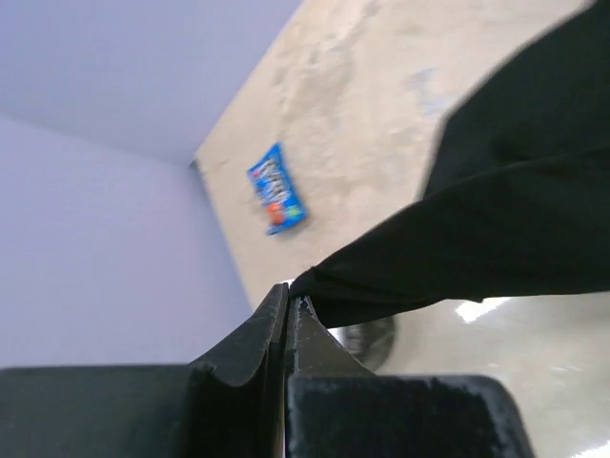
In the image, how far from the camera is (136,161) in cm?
61.0

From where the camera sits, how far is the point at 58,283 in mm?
402

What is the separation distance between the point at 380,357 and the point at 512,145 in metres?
0.230

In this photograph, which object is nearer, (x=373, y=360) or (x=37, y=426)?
(x=37, y=426)

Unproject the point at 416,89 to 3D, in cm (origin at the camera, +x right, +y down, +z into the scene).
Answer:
(11.1, -15.1, 39.2)

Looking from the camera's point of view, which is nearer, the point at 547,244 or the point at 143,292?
the point at 547,244

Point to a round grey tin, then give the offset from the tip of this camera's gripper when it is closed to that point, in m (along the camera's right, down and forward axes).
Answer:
(371, 342), offset (0.064, 0.077, 0.195)

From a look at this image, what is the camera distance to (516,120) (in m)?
0.307

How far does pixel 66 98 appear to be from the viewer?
1.678 ft

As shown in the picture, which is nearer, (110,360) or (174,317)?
(110,360)

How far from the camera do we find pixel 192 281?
526 millimetres

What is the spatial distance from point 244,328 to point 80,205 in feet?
1.589

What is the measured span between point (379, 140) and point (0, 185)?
0.442 metres

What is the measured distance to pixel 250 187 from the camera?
55.7 cm

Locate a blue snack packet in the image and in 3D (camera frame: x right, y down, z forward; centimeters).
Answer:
(277, 187), at (-4.4, -5.8, 48.6)

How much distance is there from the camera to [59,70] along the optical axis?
1.574ft

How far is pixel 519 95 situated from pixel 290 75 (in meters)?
0.315

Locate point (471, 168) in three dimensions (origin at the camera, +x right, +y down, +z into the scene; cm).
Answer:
(13.8, -5.5, 31.9)

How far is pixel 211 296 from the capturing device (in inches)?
20.90
